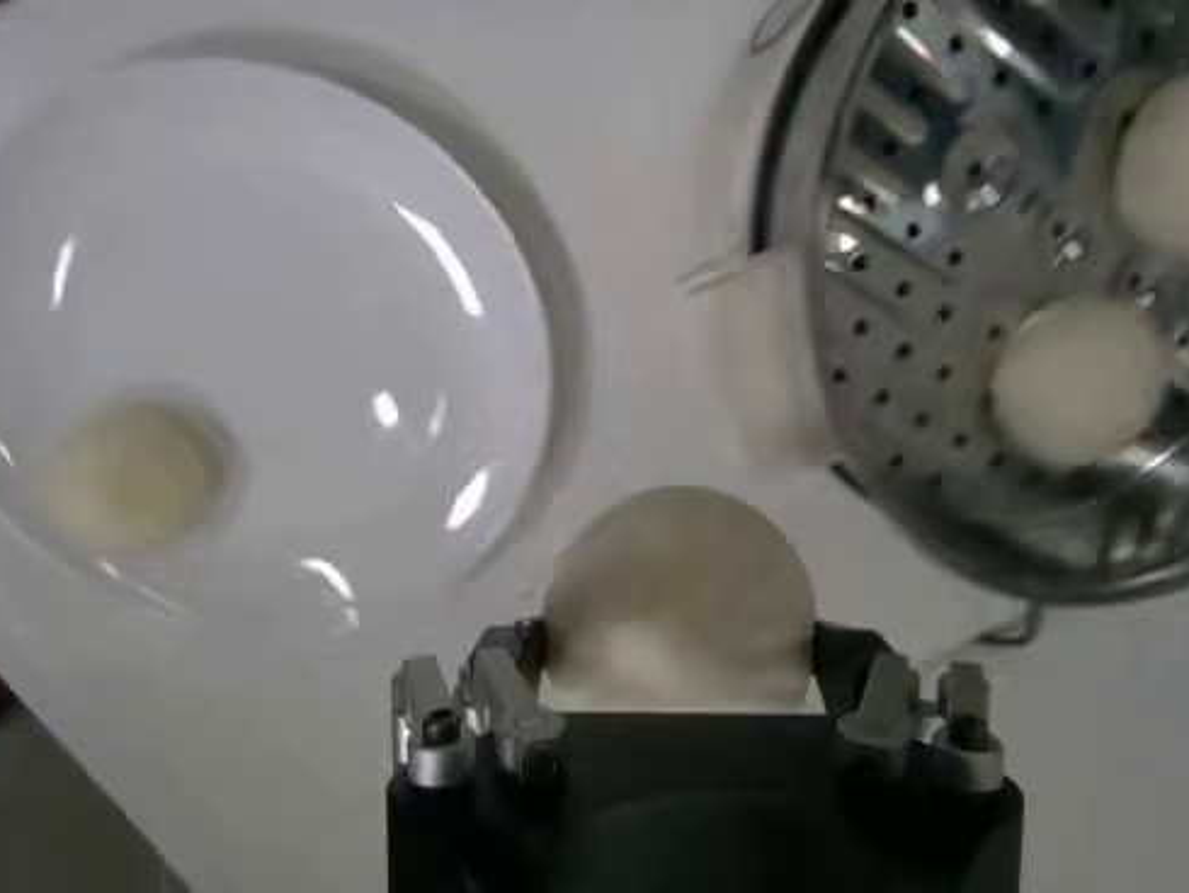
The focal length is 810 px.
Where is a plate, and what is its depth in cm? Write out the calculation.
Position in the image: (224, 248)
Edges: (212, 613), (275, 68)
Apparent size = √((275 - 212)² + (613 - 68)²) = 549 px
Actual size ≈ 31.1 cm
Distance from the camera = focal length × actual size / apparent size = 810 × 31.1 / 549 = 45.9 cm
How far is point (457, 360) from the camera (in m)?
0.47
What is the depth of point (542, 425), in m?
0.47
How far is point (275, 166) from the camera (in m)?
0.41
